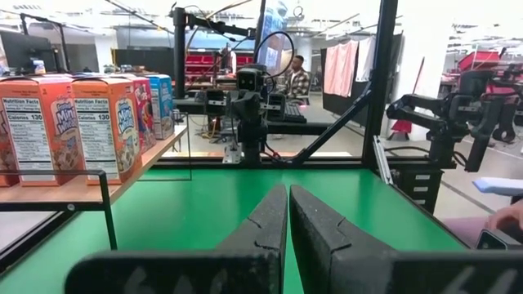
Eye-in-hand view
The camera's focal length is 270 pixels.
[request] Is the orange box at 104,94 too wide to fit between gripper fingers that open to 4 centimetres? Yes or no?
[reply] yes
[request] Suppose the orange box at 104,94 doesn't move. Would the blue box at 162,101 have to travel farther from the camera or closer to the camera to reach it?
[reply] closer
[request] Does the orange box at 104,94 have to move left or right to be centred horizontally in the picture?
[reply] right
